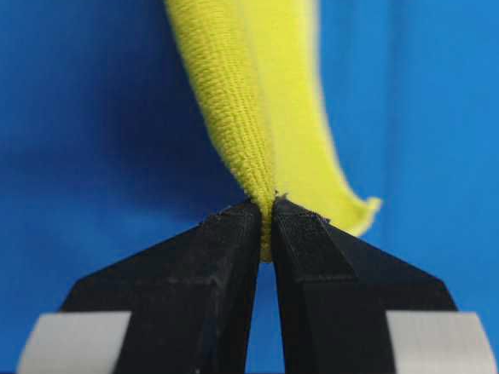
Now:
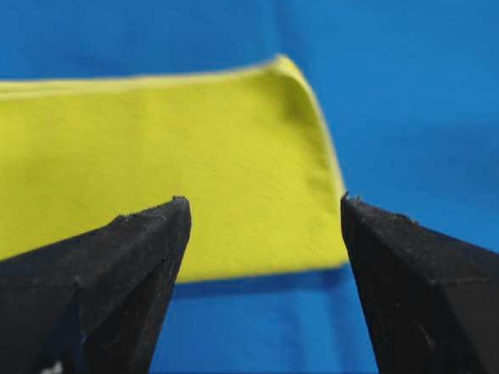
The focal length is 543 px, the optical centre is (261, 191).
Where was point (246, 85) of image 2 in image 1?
out of view
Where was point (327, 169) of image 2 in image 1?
out of view
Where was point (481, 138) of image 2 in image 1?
out of view
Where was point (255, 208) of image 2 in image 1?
out of view
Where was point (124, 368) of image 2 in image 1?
on the gripper
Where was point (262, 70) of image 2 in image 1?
out of view
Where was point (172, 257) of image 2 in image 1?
on the gripper
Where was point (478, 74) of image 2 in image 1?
out of view
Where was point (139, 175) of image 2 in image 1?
out of view
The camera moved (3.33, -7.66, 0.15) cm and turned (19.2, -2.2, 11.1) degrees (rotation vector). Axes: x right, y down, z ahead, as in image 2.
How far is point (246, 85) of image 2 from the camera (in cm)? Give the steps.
In image 1: out of view, so can't triangulate
Estimated depth: about 36.0 cm
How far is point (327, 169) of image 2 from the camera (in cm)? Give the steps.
In image 1: out of view, so can't triangulate
Estimated depth: about 33.7 cm
